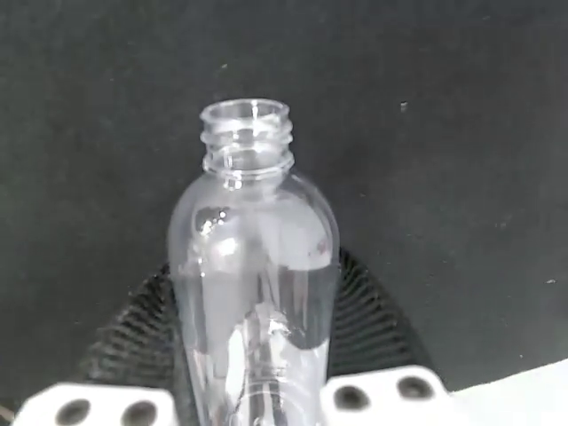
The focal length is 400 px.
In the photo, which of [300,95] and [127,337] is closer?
[127,337]

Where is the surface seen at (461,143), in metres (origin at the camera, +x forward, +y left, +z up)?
(0.156, -0.071, 0.025)

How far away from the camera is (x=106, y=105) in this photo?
0.444 feet

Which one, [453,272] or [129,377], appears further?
[453,272]

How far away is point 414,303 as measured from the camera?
181mm

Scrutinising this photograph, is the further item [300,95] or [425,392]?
[300,95]

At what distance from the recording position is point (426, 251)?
6.77 inches

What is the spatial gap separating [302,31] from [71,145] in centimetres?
8.7

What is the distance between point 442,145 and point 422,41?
39 millimetres

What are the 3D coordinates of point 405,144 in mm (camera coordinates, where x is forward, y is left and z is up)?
(153, -48, 24)

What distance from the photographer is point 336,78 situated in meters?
0.141

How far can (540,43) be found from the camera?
0.147 m

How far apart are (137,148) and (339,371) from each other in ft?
0.331

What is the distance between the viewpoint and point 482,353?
0.198 m

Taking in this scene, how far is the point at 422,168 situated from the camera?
6.20 inches

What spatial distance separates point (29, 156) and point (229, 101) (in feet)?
0.233

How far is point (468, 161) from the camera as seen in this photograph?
0.522 ft
